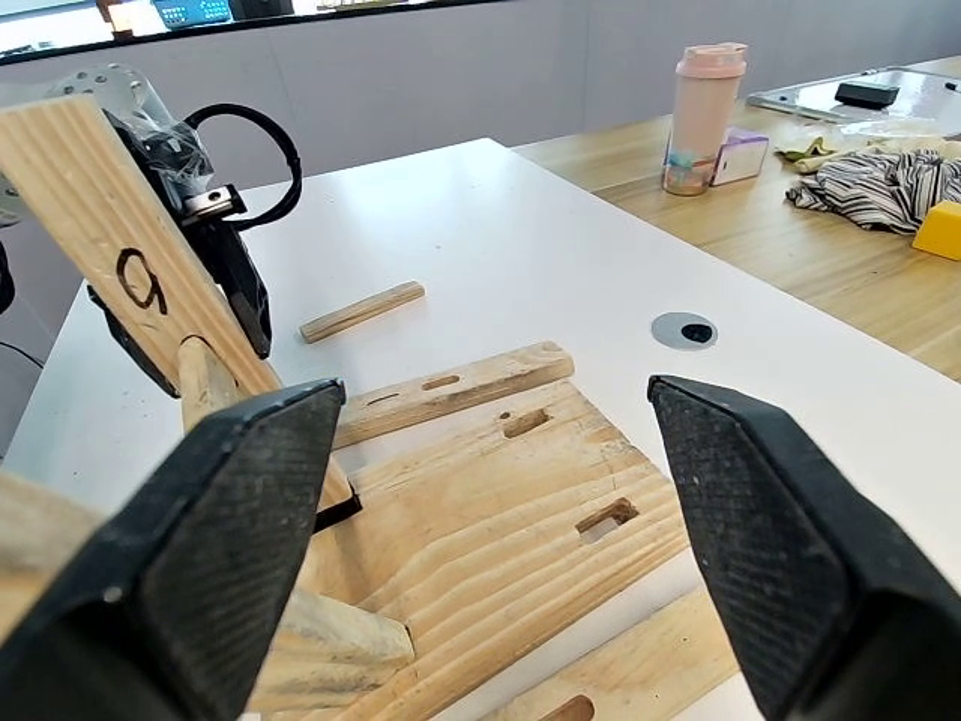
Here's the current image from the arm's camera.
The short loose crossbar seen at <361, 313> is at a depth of 47.7 cm.
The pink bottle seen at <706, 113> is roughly 7.5 cm across.
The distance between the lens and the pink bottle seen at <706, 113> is 59.8 cm.
